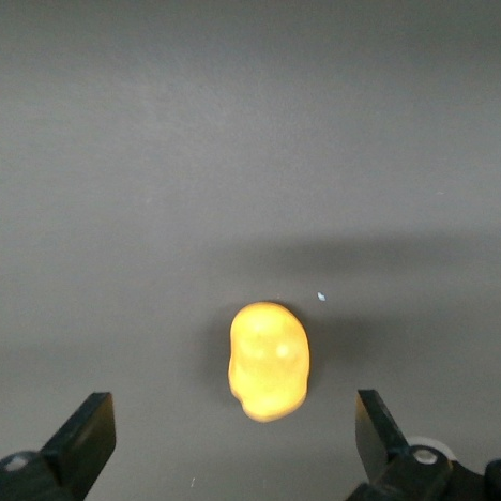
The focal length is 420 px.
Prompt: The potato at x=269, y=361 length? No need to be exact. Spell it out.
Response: Nine centimetres.

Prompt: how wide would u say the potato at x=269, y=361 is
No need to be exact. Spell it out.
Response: Six centimetres.

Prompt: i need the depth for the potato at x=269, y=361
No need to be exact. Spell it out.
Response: Thirty centimetres.

